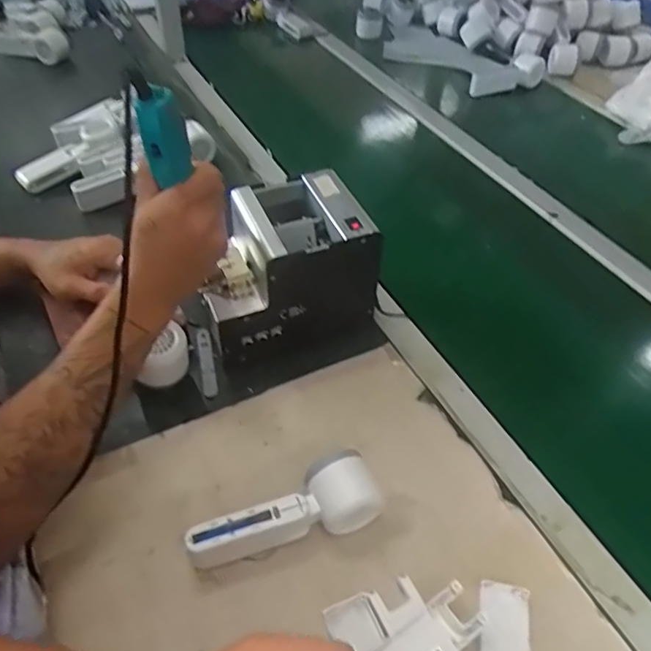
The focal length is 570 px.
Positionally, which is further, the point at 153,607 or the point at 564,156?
the point at 564,156

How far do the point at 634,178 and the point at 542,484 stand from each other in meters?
0.754

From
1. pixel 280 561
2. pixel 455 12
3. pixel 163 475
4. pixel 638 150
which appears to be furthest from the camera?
pixel 455 12

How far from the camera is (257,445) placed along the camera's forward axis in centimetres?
57.6

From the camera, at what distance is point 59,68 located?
3.960ft

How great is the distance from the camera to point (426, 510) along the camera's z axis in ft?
1.739

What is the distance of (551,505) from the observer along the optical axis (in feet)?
1.753

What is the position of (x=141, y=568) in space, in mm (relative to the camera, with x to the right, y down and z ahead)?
(-156, 206, 485)

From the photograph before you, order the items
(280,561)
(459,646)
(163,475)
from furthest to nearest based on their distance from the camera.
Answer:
(163,475), (280,561), (459,646)

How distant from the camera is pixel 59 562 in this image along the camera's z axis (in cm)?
48.4

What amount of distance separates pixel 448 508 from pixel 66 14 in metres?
1.499

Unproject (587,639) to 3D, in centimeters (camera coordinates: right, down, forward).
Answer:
(20.7, 24.8, 45.3)

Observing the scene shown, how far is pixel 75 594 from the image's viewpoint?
47.4 cm

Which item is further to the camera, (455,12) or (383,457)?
(455,12)

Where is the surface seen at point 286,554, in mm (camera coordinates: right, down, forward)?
(-34, 198, 494)

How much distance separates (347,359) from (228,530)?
244 mm

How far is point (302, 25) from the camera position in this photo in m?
1.280

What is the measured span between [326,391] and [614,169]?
2.608ft

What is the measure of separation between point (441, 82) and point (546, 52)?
0.312m

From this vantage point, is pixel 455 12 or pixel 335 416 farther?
pixel 455 12

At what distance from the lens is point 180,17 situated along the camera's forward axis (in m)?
1.239

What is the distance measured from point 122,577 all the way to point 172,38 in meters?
1.115

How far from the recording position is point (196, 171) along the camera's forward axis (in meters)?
0.493
